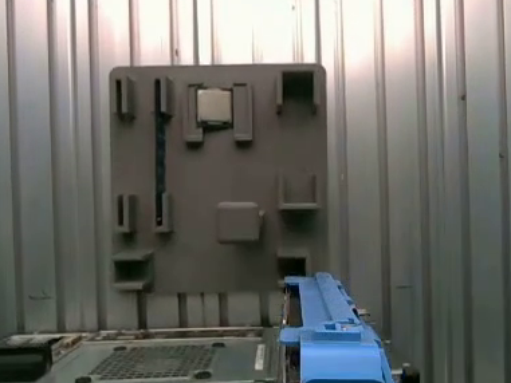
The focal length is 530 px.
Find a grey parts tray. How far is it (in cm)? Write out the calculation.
Pixel: (219, 147)
Edges: (218, 66), (221, 291)
Apparent span = √((221 − 218)² + (291 − 66)²) = 225 px
True span ≈ 21.7 cm
Distance = focal length × true span / apparent span = 530 × 21.7 / 225 = 51.1 cm
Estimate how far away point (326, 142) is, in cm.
52.0
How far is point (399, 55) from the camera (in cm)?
52.3
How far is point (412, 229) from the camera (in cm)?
52.2
